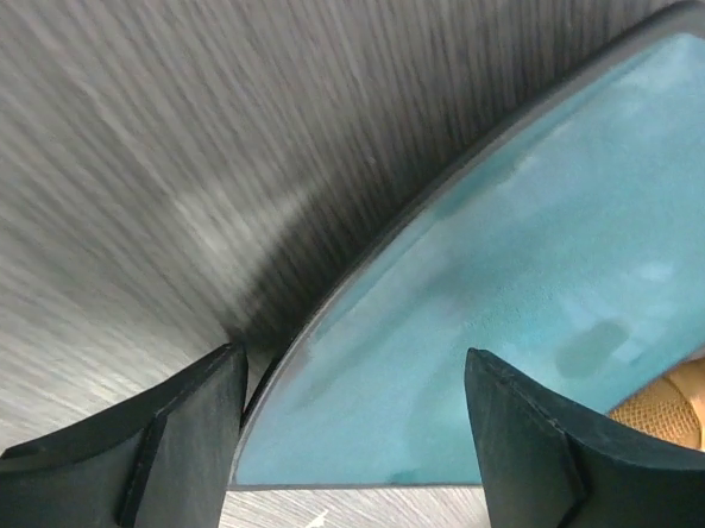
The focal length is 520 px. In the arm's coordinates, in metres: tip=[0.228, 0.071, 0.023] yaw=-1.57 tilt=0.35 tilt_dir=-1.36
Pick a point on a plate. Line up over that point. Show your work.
Plate: at (572, 238)
Spot straight below the gripper: (351, 350)
Gap right in the picture ≈ 0.063 m
Gap up in the picture ≈ 0.028 m
Picture right, in the arm's axes = (cos(yaw), sin(yaw)) = (cos(-1.57), sin(-1.57)) = (0.001, -1.000)
Picture up, in the arm's axes = (-sin(yaw), cos(yaw)) = (1.000, 0.001)
Move = gap right × picture right + gap up × picture up = 0.063 × (0.001, -1.000) + 0.028 × (1.000, 0.001) = (0.028, -0.063) m
New position = tip + move = (0.228, 0.071) + (0.028, -0.063) = (0.256, 0.008) m
Length of the move = √(0.028² + (-0.063)²) = 0.069 m
Lined up to begin with (within 0.02 m)? 0.069 ≥ 0.02, so no
